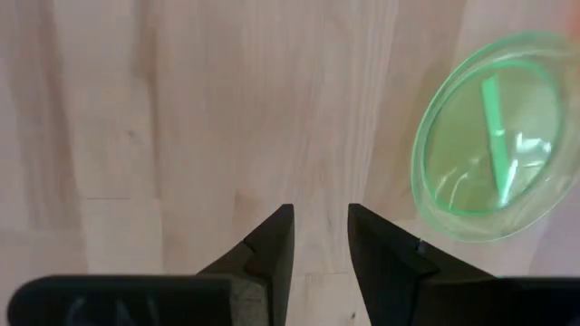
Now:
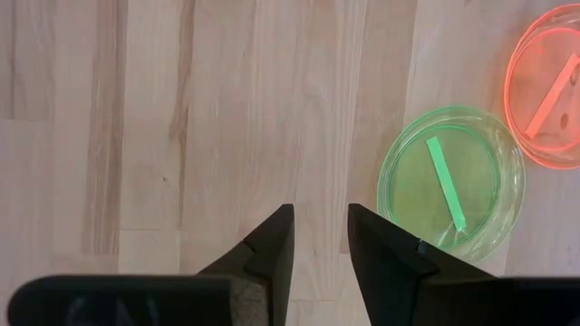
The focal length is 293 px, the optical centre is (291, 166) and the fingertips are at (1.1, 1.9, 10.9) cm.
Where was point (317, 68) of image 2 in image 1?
out of view
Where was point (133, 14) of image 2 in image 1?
out of view
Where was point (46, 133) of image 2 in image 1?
out of view
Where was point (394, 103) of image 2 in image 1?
[447, 26]
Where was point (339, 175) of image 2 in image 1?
[365, 124]
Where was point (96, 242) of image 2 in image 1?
[48, 213]
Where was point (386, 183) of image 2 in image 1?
[425, 136]
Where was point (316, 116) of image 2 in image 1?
[339, 42]
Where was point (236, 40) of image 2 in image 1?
out of view
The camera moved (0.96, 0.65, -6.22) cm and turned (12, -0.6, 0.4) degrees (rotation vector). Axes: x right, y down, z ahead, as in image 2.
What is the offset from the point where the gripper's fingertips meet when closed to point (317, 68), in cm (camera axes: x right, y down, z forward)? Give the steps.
In image 1: out of view, so can't triangulate
Estimated depth ≈ 24.6 cm
Right of the camera = (x - centre x) * depth / focal length = (317 - 291) * 24.6 / 293 = 2.2 cm
Down from the camera = (y - centre y) * depth / focal length = (68 - 166) * 24.6 / 293 = -8.2 cm
From the fingertips = (right, down, depth) - fingertips = (2.2, -8.2, 24.6) - (1.1, 1.9, 10.9) = (1.1, -10.1, 13.7) cm
Is that point where the fingertips would close? no
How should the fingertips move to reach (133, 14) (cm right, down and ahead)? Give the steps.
In image 1: out of view, so can't triangulate
Estimated depth ≈ 21.6 cm
Right of the camera ≈ -11.8 cm
Down from the camera ≈ -11.4 cm
From the fingertips = (right, down, depth) - fingertips = (-11.8, -11.4, 21.6) - (1.1, 1.9, 10.9) = (-12.9, -13.3, 10.7) cm
Is that point where the fingertips would close? no
